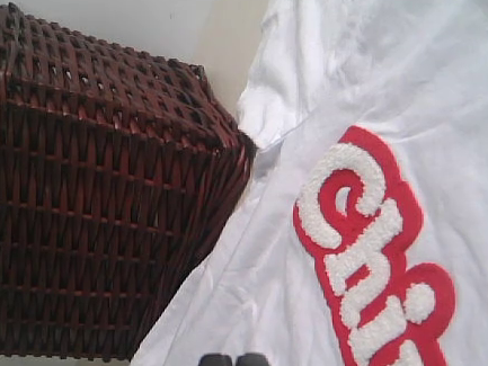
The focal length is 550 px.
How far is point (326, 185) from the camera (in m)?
0.358
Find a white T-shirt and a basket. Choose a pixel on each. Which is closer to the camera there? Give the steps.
White T-shirt: at (404, 253), depth ≈ 29.0 cm
Basket: at (60, 171), depth ≈ 44.0 cm
Comparison: 29.0 < 44.0
Closer: white T-shirt
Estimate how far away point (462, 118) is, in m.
0.269
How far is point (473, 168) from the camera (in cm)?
25.9
